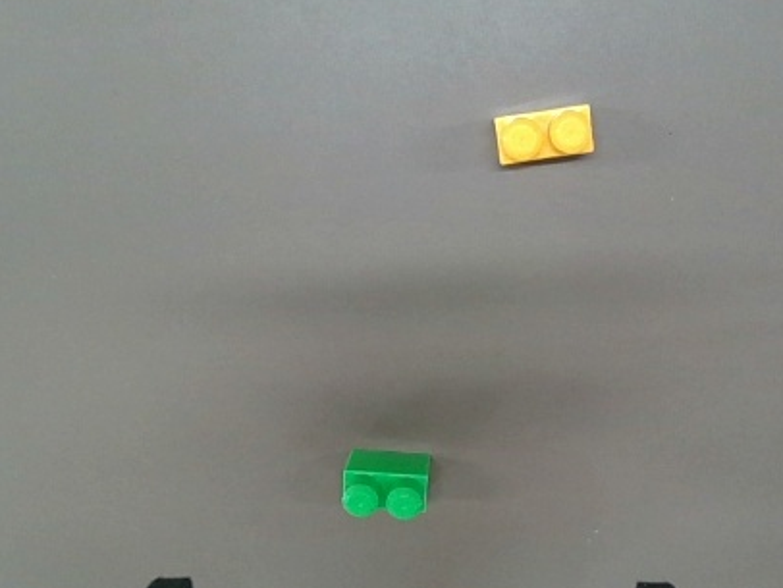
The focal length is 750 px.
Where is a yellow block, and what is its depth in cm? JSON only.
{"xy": [550, 133], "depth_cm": 48.4}
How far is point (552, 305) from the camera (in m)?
0.556
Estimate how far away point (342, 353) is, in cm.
56.7
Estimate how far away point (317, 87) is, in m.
0.515
